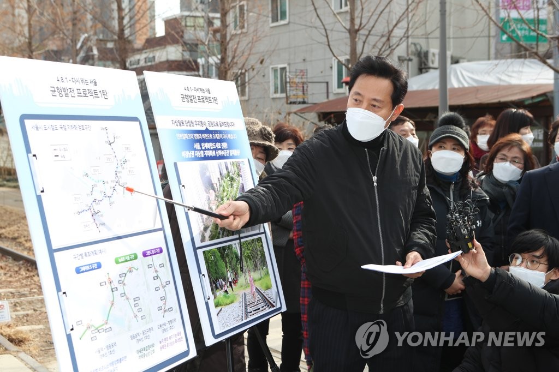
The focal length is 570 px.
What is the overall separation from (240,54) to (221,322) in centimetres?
978

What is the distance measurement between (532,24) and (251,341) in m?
7.37

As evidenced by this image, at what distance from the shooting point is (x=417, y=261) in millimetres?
2721

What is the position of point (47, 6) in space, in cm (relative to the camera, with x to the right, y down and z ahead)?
(-652, -506, 1614)

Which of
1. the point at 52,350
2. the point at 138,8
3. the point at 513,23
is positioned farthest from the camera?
the point at 138,8

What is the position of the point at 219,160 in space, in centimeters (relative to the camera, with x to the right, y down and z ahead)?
(-34, -14, 322)

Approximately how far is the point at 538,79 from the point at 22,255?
1196cm

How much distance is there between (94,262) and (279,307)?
1355 mm

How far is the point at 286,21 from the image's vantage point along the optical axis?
2338 centimetres

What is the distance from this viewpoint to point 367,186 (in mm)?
2785

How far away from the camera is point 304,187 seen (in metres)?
2.74

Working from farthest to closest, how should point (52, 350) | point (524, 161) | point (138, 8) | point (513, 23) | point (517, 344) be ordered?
point (138, 8) > point (513, 23) > point (52, 350) > point (524, 161) > point (517, 344)

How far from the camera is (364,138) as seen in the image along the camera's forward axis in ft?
9.27

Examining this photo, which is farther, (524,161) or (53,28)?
(53,28)

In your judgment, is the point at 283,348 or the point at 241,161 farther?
the point at 283,348

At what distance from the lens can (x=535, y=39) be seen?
30.9 feet

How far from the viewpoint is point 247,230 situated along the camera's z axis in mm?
3281

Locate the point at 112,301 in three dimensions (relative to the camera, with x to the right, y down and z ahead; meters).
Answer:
(-0.71, 0.49, 2.42)

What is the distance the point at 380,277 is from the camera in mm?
2715

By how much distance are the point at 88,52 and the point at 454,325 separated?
1945 cm

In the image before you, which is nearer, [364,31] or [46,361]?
[46,361]

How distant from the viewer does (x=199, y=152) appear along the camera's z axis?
3092 mm

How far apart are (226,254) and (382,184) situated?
915mm
